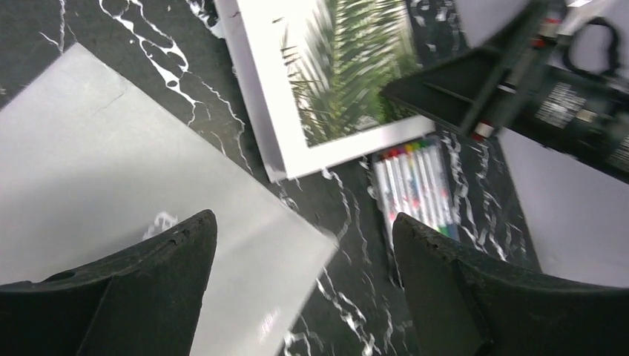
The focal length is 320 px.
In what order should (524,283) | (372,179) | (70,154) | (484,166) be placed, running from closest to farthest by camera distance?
(524,283) → (70,154) → (372,179) → (484,166)

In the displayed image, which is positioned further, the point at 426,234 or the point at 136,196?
the point at 136,196

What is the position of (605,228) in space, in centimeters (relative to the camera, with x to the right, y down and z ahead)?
(41.1, 6.6, 43.8)

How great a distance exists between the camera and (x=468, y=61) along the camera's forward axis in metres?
0.243

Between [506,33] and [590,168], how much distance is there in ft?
1.026

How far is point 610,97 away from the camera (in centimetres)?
22.5

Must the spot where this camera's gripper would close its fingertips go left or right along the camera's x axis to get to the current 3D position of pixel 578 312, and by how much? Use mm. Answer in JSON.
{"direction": "right", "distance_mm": 43}

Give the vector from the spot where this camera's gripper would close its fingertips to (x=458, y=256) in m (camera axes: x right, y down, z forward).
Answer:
(0.046, 0.004, -0.057)

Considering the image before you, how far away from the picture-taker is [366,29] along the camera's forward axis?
27.7 cm

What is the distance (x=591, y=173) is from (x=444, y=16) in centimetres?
28.2

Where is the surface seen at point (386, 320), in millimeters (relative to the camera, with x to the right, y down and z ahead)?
(82, 147, 337)

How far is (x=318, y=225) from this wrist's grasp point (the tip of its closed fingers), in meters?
0.151

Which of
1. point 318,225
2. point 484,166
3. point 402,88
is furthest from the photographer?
point 484,166

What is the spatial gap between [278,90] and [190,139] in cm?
7.1

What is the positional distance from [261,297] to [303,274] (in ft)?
0.121

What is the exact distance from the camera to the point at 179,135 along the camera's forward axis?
204mm

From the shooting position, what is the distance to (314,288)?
0.961 feet

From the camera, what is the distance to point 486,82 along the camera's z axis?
23.6 cm

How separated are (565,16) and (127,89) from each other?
0.302 m

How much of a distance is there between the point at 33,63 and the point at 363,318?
0.334 meters

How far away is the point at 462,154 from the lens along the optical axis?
0.412m

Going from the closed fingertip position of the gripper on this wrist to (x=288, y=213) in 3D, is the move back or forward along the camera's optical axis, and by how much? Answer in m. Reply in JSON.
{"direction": "forward", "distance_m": 0.092}

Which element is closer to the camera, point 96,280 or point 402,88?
point 96,280

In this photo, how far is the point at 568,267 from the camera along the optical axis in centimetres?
51.1

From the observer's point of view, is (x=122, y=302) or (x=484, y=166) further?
(x=484, y=166)

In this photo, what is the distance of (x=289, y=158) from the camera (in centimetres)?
23.7

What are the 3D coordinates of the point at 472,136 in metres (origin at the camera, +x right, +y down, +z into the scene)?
(0.131, -0.036, 0.254)
